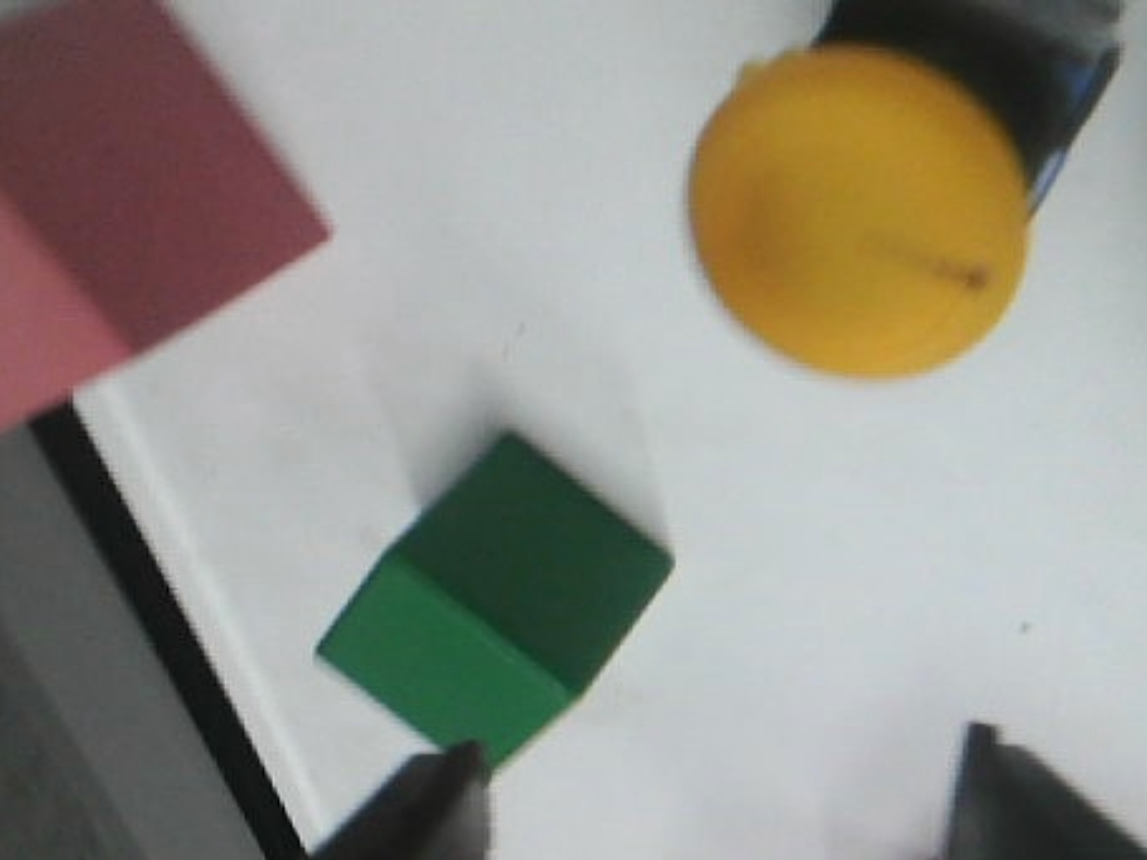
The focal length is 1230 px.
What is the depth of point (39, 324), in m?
0.224
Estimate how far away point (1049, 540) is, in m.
0.234
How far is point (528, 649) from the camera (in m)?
0.241
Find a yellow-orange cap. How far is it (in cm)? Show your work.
Position in the image: (858, 190)
Edge pixels: (691, 210), (1027, 210)
Size in the image = 1027 - 691 = 336 px
True size ≈ 3.7 cm
Distance from the camera = focal length * true size / size in the image = 1230 * 3.7 / 336 = 13.5 cm
